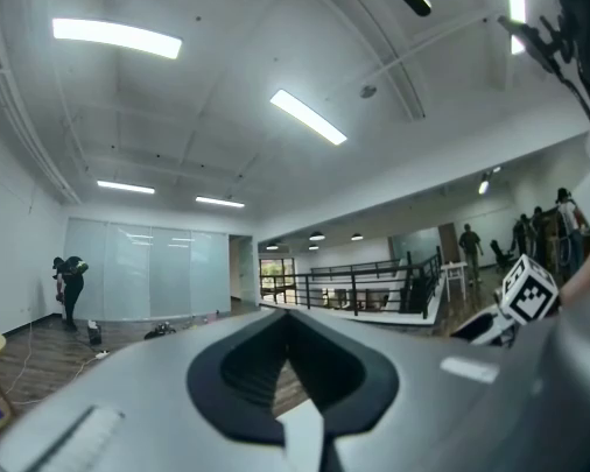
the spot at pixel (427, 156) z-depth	224.7 centimetres
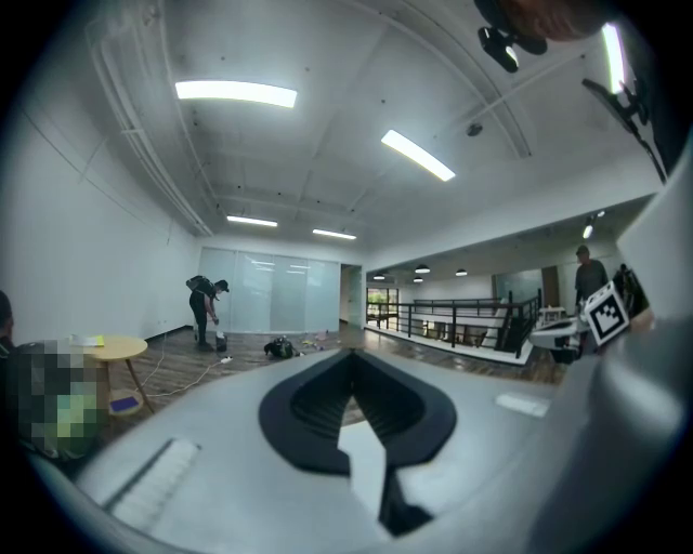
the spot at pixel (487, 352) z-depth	215.9 centimetres
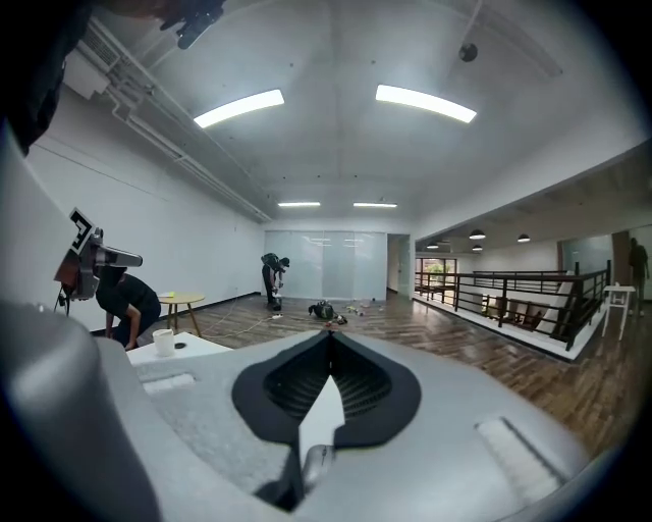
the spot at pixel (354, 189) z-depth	424.1 centimetres
